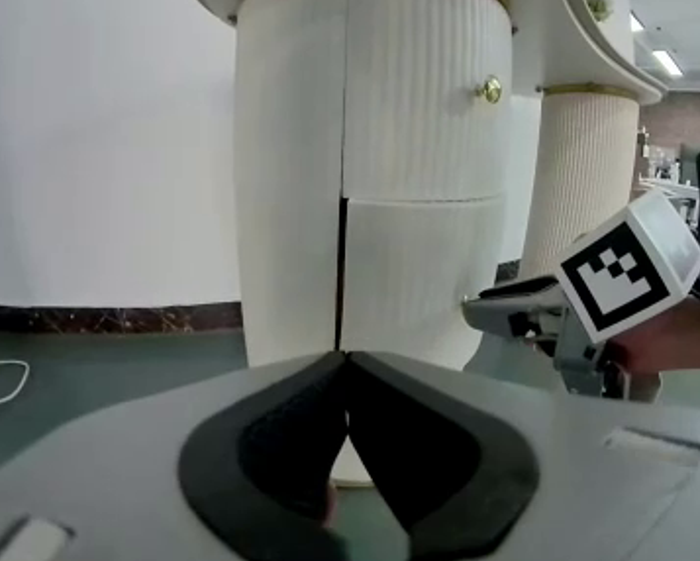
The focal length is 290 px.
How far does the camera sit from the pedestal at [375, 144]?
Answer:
About 9.6 in.
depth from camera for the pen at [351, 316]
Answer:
I'd need a view that shows the pen, and this one doesn't.
